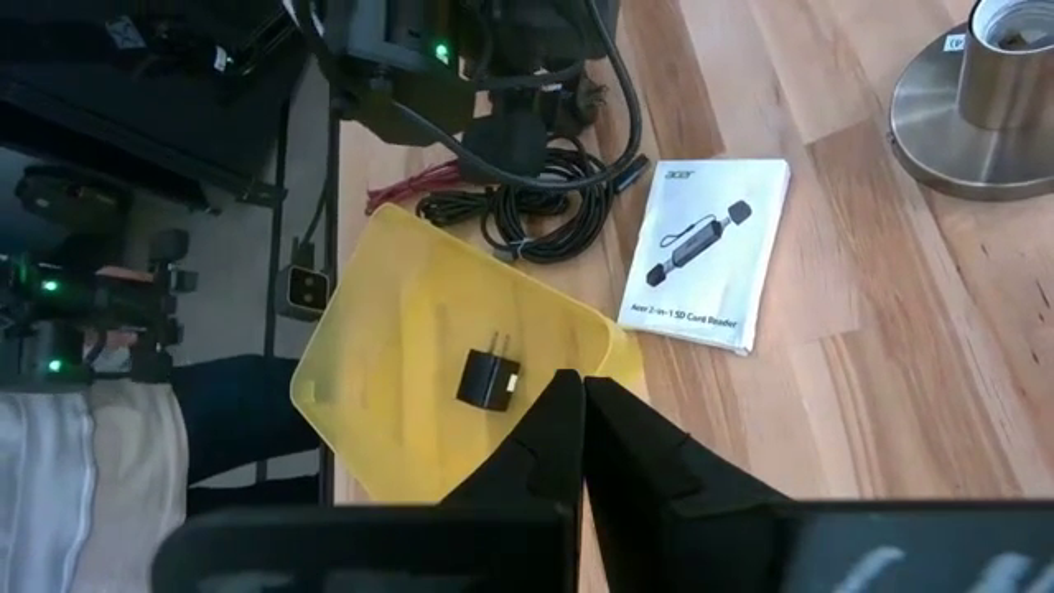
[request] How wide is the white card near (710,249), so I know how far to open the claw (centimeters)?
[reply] 8.4 centimeters
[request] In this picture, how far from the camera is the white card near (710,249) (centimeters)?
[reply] 33.4 centimeters
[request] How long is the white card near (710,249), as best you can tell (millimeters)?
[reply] 119 millimeters
